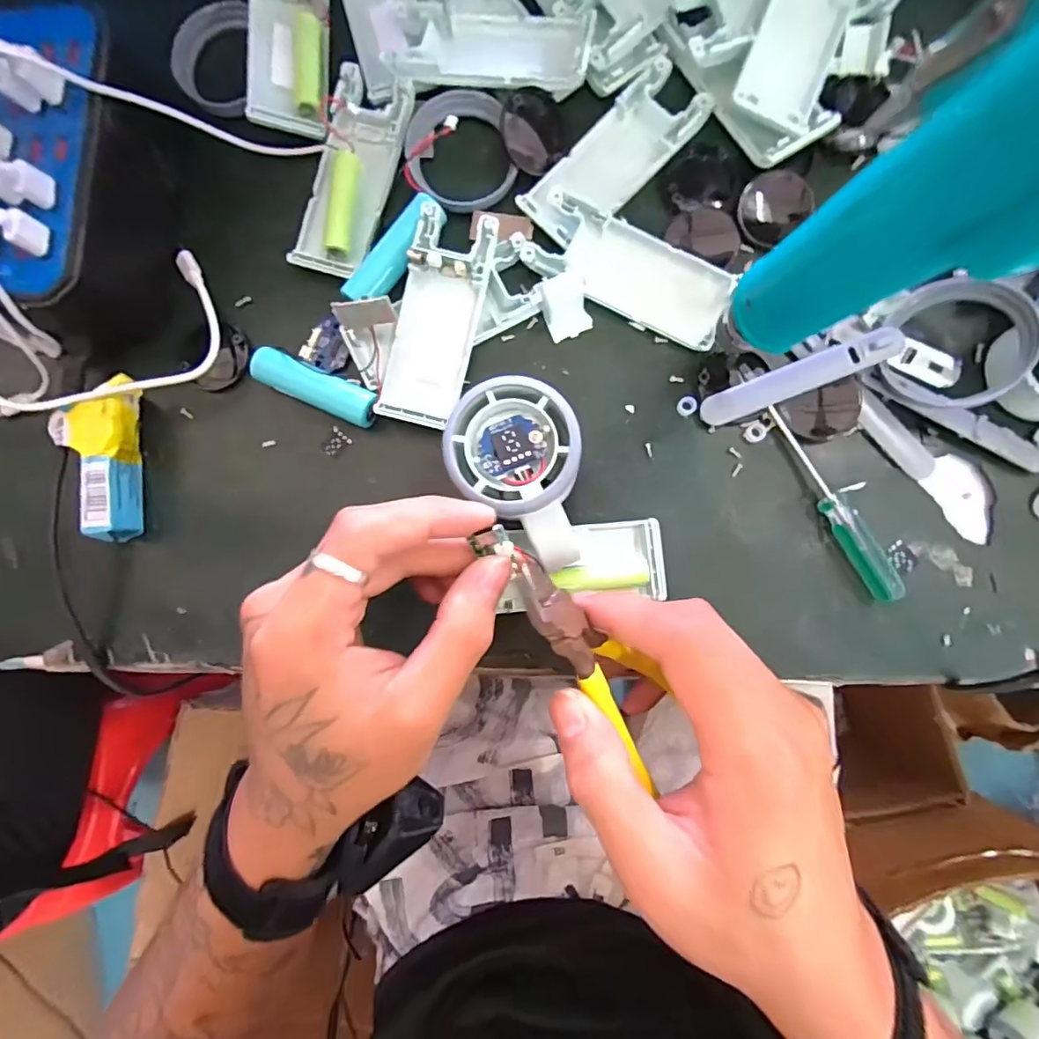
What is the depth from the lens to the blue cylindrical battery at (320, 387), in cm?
27.8
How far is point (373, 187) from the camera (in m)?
0.273
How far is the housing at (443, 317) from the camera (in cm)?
26.9
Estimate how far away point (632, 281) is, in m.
0.261
